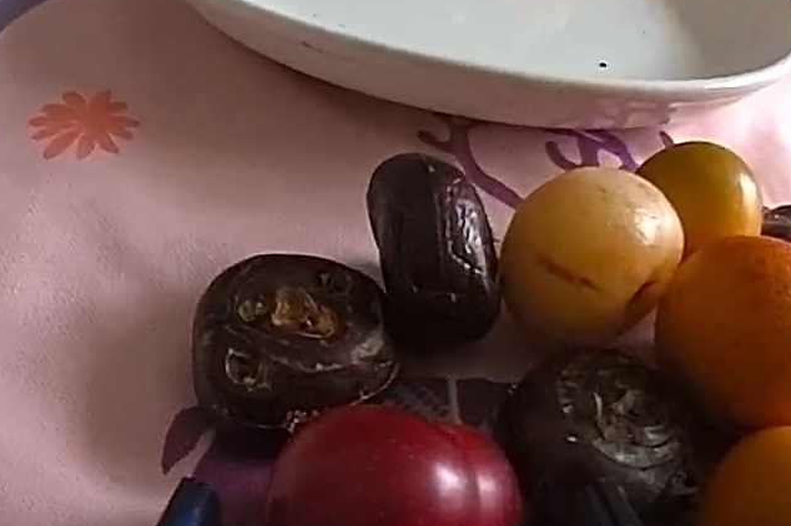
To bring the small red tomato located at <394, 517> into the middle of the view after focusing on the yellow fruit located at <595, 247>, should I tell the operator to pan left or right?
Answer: Left.
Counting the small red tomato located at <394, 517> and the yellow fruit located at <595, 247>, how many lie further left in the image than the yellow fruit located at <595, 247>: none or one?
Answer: One.
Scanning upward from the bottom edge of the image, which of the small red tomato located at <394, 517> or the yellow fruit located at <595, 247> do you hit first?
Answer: The small red tomato.
